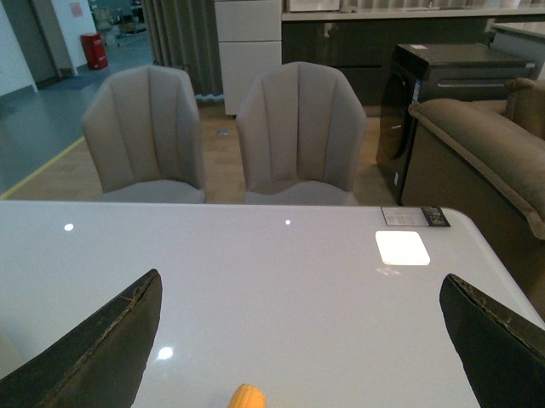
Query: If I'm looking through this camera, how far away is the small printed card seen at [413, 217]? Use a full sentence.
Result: The small printed card seen at [413, 217] lies at roughly 30.3 inches from the camera.
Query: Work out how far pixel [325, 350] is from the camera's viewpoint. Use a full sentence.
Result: Pixel [325, 350] lies at roughly 19.1 inches from the camera.
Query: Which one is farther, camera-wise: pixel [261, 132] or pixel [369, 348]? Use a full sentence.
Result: Out of pixel [261, 132] and pixel [369, 348], the one further from the camera is pixel [261, 132].
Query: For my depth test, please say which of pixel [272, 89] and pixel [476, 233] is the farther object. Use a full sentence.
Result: Of pixel [272, 89] and pixel [476, 233], the camera is farther from pixel [272, 89].
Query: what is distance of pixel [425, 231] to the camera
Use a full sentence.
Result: From where the picture was taken, pixel [425, 231] is about 28.6 inches away.
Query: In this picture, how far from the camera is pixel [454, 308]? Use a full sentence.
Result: Pixel [454, 308] has a depth from the camera of 3.7 inches.
